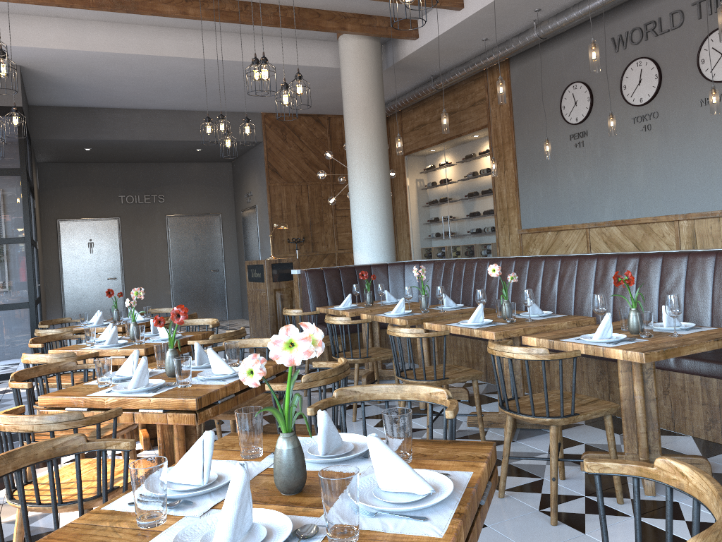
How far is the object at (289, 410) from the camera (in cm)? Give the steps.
Edges: (304, 322), (281, 494)
Actual span: about 40.3 cm
Span in pixels = sqrt((304 - 281)^2 + (494 - 322)^2) = 174 px
Focal length: about 620 px
Depth = focal length * actual span / span in pixels = 620 * 40.3 / 174 = 143.6 cm
